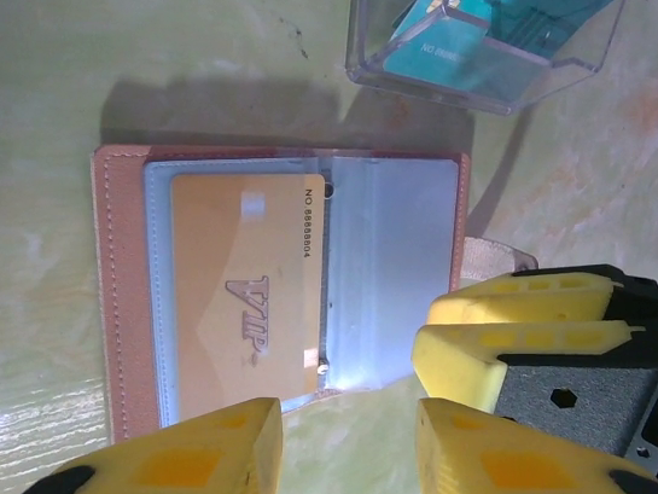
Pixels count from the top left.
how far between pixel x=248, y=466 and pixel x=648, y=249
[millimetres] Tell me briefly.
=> Pixel x=648, y=249 lies at a distance from pixel x=248, y=466 of about 417 mm.
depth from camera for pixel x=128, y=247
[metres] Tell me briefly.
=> In this image, the depth of pixel x=128, y=247 is roughly 0.144 m.
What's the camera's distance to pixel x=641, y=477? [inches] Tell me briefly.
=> Measured from the camera, pixel x=641, y=477 is 2.4 in away.
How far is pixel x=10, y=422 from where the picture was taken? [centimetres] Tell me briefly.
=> Pixel x=10, y=422 is at a depth of 13.9 cm.
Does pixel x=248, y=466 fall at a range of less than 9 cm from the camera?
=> yes
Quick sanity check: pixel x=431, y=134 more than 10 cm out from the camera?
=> yes
